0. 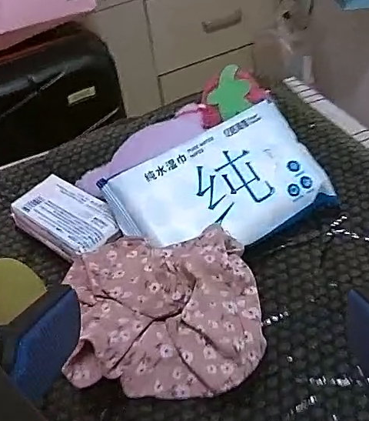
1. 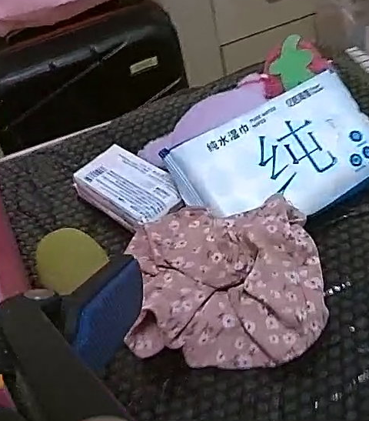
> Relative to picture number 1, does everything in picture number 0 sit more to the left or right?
Left.
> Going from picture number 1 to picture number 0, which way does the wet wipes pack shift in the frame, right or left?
Left.
